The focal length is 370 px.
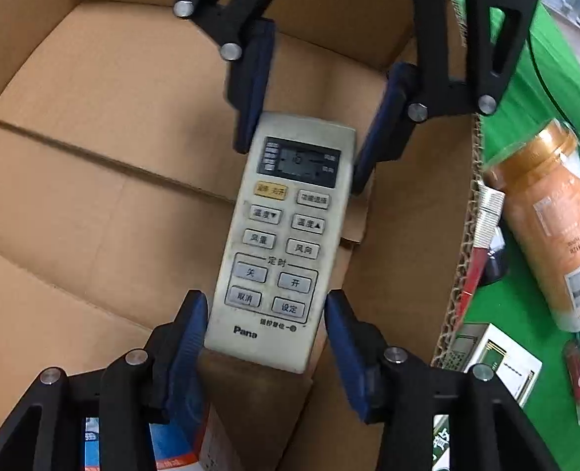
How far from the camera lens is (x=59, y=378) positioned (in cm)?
6.6

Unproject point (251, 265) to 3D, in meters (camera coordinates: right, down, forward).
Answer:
(-0.012, 0.009, 0.113)

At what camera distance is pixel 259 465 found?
6.37 inches

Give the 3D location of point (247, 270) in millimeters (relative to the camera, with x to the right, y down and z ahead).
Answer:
(-13, 11, 113)

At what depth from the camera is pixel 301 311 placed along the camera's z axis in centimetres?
11.0

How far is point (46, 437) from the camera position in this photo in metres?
0.049

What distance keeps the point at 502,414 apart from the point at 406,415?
0.022 m

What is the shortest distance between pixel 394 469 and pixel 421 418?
13mm

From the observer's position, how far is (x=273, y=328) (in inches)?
4.33

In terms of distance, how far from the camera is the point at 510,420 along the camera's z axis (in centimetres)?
5.7

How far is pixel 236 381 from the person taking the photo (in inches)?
6.65

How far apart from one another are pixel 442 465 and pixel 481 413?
0.417ft

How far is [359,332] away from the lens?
0.304 feet

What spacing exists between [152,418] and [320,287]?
0.062 m

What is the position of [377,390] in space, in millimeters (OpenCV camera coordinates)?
(18, 33, 71)

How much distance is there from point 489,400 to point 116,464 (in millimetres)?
71

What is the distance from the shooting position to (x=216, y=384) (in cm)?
16.8
